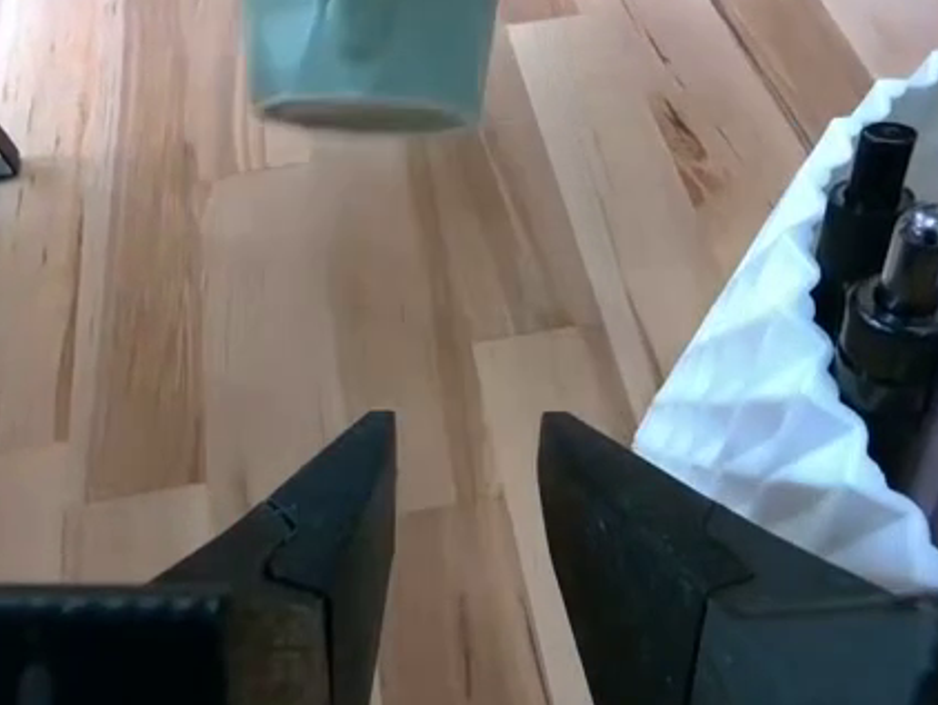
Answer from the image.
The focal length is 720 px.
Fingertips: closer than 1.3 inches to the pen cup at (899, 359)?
no
